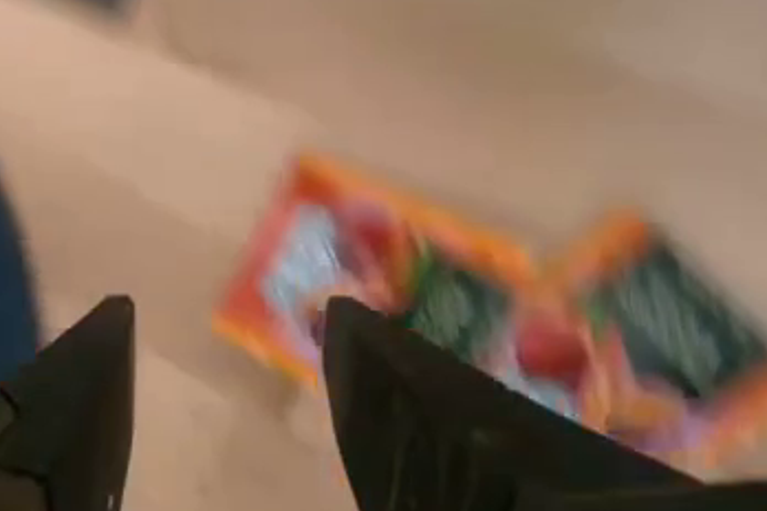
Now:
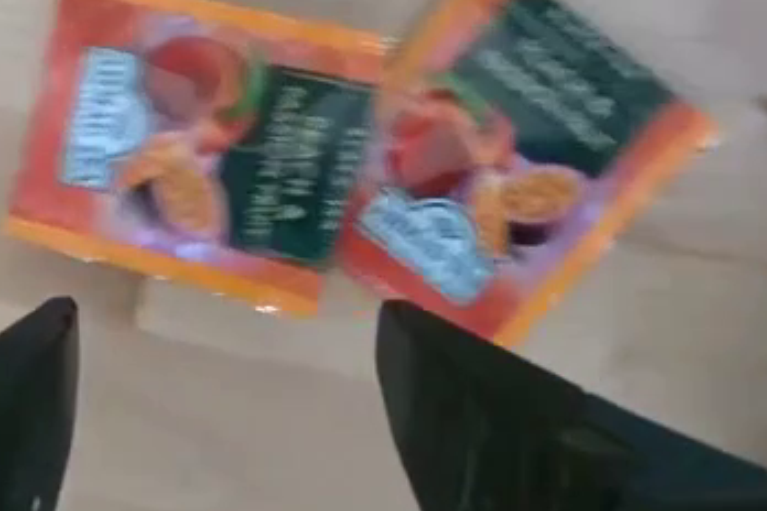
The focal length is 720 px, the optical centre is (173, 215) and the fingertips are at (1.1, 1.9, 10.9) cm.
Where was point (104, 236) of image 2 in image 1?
[278, 347]
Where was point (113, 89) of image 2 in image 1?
[313, 240]
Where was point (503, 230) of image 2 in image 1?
[607, 422]
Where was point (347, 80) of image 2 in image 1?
[494, 278]
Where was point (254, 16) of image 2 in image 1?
[431, 212]
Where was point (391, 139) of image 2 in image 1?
[521, 329]
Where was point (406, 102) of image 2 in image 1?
[539, 304]
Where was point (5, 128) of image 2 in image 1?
[228, 252]
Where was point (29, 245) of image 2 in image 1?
[223, 339]
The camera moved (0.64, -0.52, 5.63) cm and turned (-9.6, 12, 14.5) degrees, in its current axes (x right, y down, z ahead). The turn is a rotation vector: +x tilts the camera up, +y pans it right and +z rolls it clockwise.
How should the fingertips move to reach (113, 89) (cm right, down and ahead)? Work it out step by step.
Same point in image 1: (313, 240)
Lens distortion: small
With the camera's turn undone = (313, 240) rotated by (9.6, -12, -14.5) degrees = (149, 103)
Disparity in x = 149 - 113 = 36 px
Pixels from centre = 149 - 173 = -24 px
Depth = (focal length · move right - pixels from centre · move ahead) / disparity = (720 · 0.64 - (-24) · 5.63) / 36 = (460.8 - (-135.12)) / 36 = 595.92 / 36 = 16.6 cm
Right of the camera = (x - centre x) · depth / focal length = (113 - 173) · 16.6 / 720 = -1.4 cm
Down from the camera = (y - centre y) · depth / focal length = (89 - 215) · 16.6 / 720 = -2.9 cm
From the fingertips = (right, down, depth) - fingertips = (-1.4, -2.9, 16.6) - (1.1, 1.9, 10.9) = (-2.5, -4.8, 5.7) cm
Would the fingertips close on that exact spot? no
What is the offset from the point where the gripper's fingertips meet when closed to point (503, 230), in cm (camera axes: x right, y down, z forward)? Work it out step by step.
Same point in image 1: (607, 422)
Lens distortion: small
With the camera's turn undone = (607, 422) rotated by (9.6, -12, -14.5) degrees = (435, 201)
Disparity in x = 435 - 503 = -68 px
Pixels from centre = 435 - 173 = 262 px
Depth = (focal length · move right - pixels from centre · move ahead) / disparity = (720 · 0.64 - 262 · 5.63) / (-68) = (460.8 - 1475.06) / (-68) = -1014.26 / (-68) = 14.9 cm
Right of the camera = (x - centre x) · depth / focal length = (503 - 173) · 14.9 / 720 = 6.8 cm
Down from the camera = (y - centre y) · depth / focal length = (230 - 215) · 14.9 / 720 = 0.3 cm
From the fingertips = (right, down, depth) - fingertips = (6.8, 0.3, 14.9) - (1.1, 1.9, 10.9) = (5.7, -1.6, 4.0) cm
Would the fingertips close on that exact spot? no
